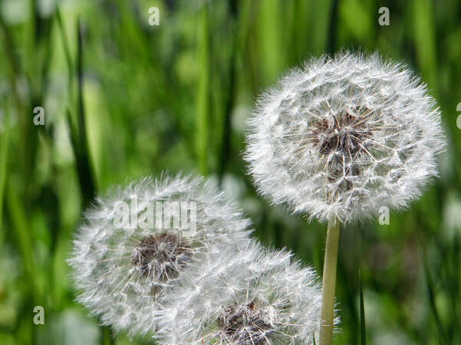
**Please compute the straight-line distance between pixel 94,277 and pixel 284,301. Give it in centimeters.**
5.5 centimeters

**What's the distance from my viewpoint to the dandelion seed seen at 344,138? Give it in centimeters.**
30.6 centimeters

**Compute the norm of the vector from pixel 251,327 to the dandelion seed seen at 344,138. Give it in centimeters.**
5.3 centimeters

